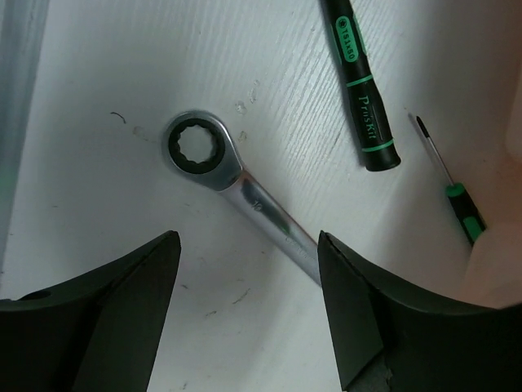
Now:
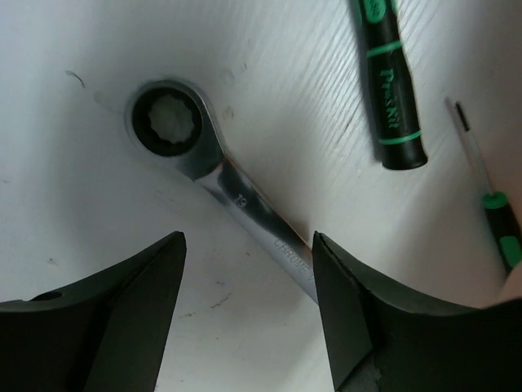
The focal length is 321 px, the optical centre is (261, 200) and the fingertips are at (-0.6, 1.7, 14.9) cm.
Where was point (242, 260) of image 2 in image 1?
[258, 258]
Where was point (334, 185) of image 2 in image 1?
[330, 188]
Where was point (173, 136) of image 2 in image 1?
[198, 158]
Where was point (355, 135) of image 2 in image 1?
[343, 146]
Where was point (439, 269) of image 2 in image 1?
[419, 249]
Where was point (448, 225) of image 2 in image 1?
[422, 213]
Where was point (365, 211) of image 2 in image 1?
[357, 207]
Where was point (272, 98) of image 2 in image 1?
[277, 122]
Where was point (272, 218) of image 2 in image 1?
[282, 219]
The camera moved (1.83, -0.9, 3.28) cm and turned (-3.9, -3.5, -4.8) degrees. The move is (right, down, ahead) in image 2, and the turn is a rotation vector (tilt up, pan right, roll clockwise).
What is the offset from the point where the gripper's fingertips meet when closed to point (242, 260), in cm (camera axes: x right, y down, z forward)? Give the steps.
In image 1: (258, 258)
Lens distortion: small
With the camera's turn undone = (258, 258) rotated by (3.9, 3.5, 4.8) degrees = (274, 236)
Parallax in x = 274 - 242 = 32 px
Pixels from centre = 274 - 261 = 13 px
Depth = (focal length * move right - pixels from centre * move ahead) / parallax = (321 * 1.83 - 13 * 3.28) / 32 = (587.43 - 42.64) / 32 = 544.79 / 32 = 17.0 cm
Right of the camera = (x - centre x) * depth / focal length = (242 - 261) * 17.0 / 321 = -1.0 cm
Down from the camera = (y - centre y) * depth / focal length = (260 - 200) * 17.0 / 321 = 3.2 cm
From the fingertips = (right, down, depth) - fingertips = (-1.0, 3.2, 17.0) - (-0.6, 1.7, 14.9) = (-0.4, 1.5, 2.1) cm
Between the fingers? no
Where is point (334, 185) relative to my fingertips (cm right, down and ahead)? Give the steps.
In image 1: (330, 188)
Lens distortion: small
With the camera's turn undone = (330, 188) rotated by (3.9, 3.5, 4.8) degrees = (353, 172)
Parallax in x = 353 - 334 = 19 px
Pixels from centre = 353 - 261 = 92 px
Depth = (focal length * move right - pixels from centre * move ahead) / parallax = (321 * 1.83 - 92 * 3.28) / 19 = (587.43 - 301.76) / 19 = 285.67 / 19 = 15.0 cm
Right of the camera = (x - centre x) * depth / focal length = (334 - 261) * 15.0 / 321 = 3.4 cm
Down from the camera = (y - centre y) * depth / focal length = (185 - 200) * 15.0 / 321 = -0.7 cm
From the fingertips = (right, down, depth) - fingertips = (3.4, -0.7, 15.0) - (-0.6, 1.7, 14.9) = (4.0, -2.4, 0.1) cm
Between the fingers? no
